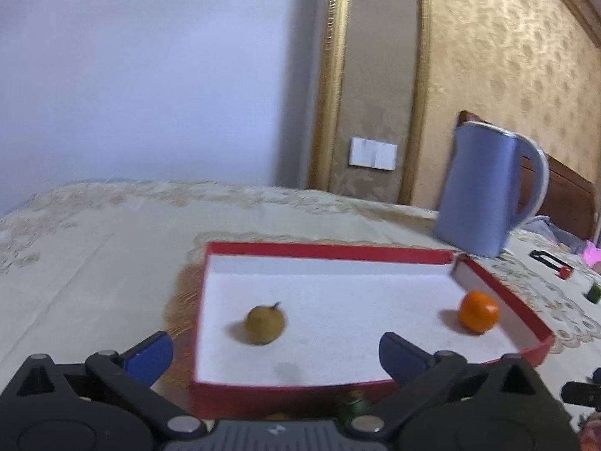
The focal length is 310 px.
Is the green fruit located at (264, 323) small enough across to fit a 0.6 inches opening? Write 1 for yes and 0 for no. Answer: 0
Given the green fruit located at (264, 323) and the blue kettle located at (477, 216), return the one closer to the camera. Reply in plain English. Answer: The green fruit is closer.
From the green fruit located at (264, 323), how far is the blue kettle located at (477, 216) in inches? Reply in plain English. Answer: I'd say 17.3 inches.
